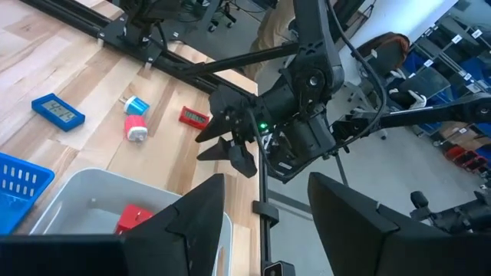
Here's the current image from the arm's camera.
<question>The red block at pixel (135, 215) sideways from the fingers: how far? Use inches. A rough figure will do.</question>
<answer>Left: 6 in.</answer>
<question>How far in front of the end effector tip, along its axis, is the red block at pixel (135, 215)? Use inches. A rough figure will do.</question>
<answer>Approximately 6 in.</answer>
<question>Which way, up or down in the wrist camera picture, should the jaws move so they point straight at the red block at pixel (135, 215)?</question>
<answer>Down.</answer>
